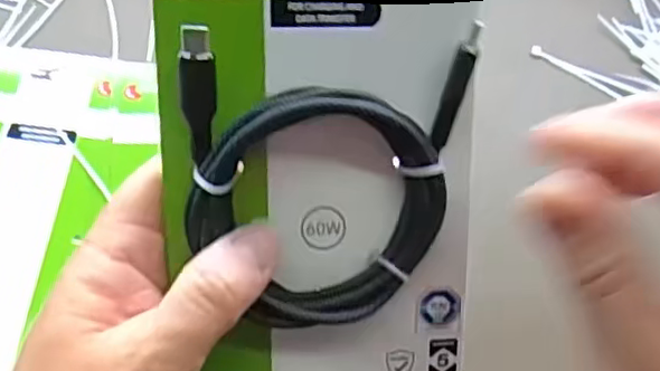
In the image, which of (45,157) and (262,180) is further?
(45,157)

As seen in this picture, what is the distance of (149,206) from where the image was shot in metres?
0.216

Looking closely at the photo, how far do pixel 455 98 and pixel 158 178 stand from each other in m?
0.096

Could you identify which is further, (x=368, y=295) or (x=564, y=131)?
(x=368, y=295)

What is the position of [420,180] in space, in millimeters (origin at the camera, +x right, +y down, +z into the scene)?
(28, -2, 219)

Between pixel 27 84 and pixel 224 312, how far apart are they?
0.213 meters

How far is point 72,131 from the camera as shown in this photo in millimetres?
336

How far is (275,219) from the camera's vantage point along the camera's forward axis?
8.91 inches

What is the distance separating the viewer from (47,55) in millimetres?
361

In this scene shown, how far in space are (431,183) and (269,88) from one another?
0.192 ft

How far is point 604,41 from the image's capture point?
0.380 metres

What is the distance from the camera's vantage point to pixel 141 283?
0.211m

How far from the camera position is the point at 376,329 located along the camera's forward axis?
241 mm

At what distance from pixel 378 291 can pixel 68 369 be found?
0.312 feet

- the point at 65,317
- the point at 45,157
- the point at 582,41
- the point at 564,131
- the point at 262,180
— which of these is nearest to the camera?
the point at 564,131

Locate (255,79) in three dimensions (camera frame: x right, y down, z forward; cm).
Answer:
(-2.3, -3.3, 21.6)

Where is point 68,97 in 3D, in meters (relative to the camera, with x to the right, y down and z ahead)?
(-0.130, -0.044, 0.347)

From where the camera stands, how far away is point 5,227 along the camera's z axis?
1.039ft

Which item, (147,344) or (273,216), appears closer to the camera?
(147,344)

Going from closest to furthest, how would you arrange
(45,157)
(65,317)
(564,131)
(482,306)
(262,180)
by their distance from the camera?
(564,131)
(65,317)
(262,180)
(482,306)
(45,157)

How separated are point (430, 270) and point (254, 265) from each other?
0.212ft

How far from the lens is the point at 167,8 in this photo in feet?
0.677
